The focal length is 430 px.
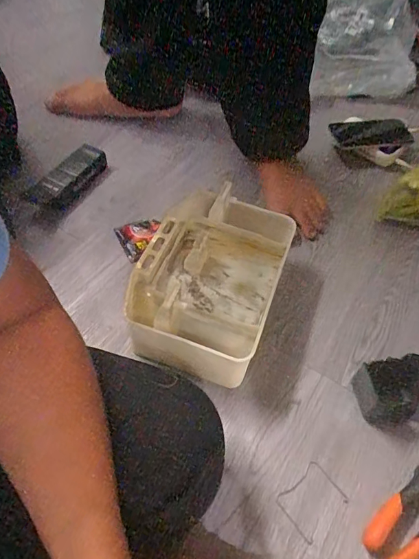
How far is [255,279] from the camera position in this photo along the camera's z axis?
56.7 centimetres

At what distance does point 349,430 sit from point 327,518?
107 mm

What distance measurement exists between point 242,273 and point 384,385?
22.3 cm

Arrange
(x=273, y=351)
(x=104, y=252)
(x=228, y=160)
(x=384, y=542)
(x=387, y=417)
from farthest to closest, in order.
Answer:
(x=228, y=160), (x=104, y=252), (x=273, y=351), (x=387, y=417), (x=384, y=542)

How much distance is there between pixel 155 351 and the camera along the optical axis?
52.9 cm

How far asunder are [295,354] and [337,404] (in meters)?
0.082

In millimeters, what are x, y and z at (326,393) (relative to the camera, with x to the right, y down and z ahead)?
(150, 146, 553)

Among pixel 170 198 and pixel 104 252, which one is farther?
pixel 170 198

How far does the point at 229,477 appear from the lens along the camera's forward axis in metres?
0.484

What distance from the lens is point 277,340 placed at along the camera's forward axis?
596mm

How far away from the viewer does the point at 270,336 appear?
60.1 centimetres

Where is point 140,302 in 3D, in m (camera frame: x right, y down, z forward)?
(-0.088, 0.029, 0.552)

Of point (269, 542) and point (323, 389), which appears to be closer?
point (269, 542)

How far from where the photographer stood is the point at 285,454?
50.2 cm

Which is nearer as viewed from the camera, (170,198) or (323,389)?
(323,389)

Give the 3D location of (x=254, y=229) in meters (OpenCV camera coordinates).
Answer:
(0.063, -0.071, 0.607)

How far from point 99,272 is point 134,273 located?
0.132 m

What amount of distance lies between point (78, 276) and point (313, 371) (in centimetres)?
37.4

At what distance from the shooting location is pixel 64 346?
351mm

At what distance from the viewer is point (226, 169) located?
78.2 cm

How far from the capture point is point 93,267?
67.1 cm

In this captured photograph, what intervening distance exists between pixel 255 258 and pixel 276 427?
0.713ft

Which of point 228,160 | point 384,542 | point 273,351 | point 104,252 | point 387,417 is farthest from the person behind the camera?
point 228,160
